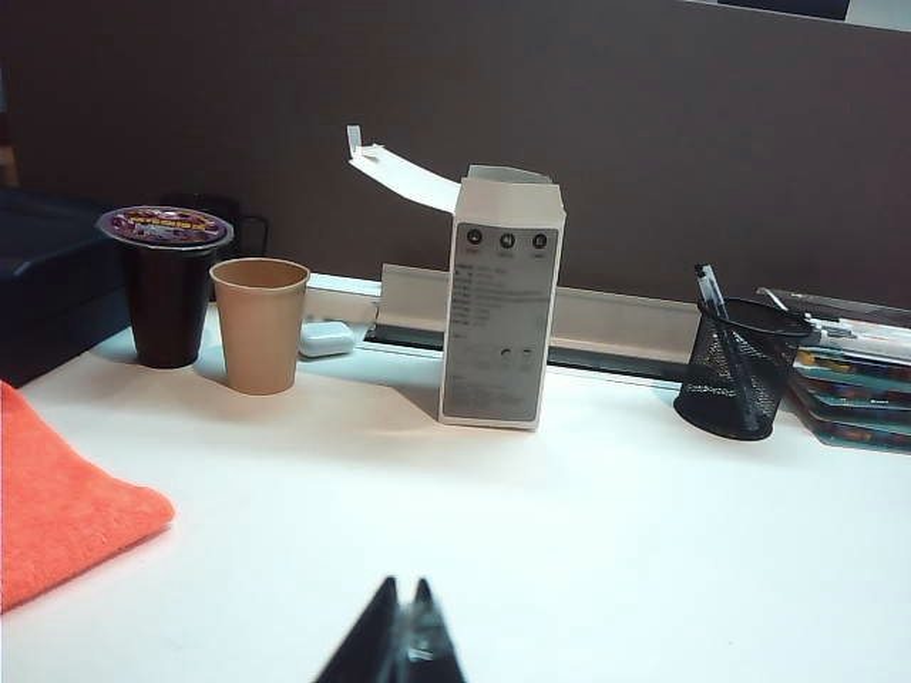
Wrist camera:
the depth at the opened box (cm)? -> about 46.6 centimetres
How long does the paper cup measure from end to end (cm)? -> about 11.1 centimetres
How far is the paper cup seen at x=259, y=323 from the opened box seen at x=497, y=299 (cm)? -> about 18.0 centimetres
